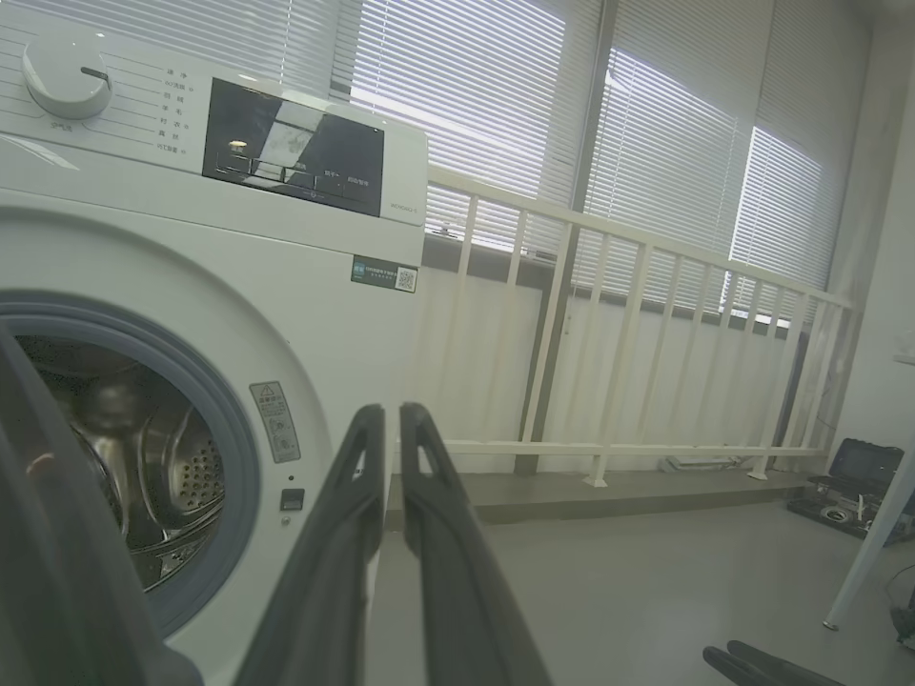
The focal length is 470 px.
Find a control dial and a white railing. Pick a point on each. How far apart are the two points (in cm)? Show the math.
Control dial: at (64, 63), depth ≈ 31.6 cm
White railing: at (695, 408), depth ≈ 179.8 cm
Difference across the image ≈ 144.9 cm
Depth difference = 179.8 - 31.6 = 148.2 cm
Straight-line distance = √(difference across the image² + depth difference²) = √(144.9² + 148.2²) = 207.3 cm
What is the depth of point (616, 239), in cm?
154.1
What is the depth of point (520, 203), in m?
1.329
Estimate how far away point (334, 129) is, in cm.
39.8
